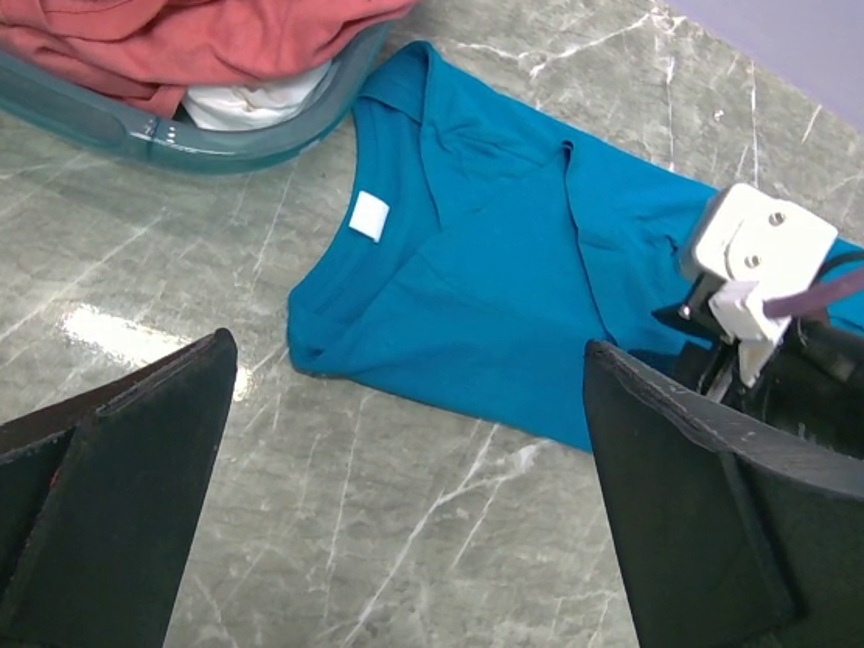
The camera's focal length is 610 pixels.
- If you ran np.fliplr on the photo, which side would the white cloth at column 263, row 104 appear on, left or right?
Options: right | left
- right
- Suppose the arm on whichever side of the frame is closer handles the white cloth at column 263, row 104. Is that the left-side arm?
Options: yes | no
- yes
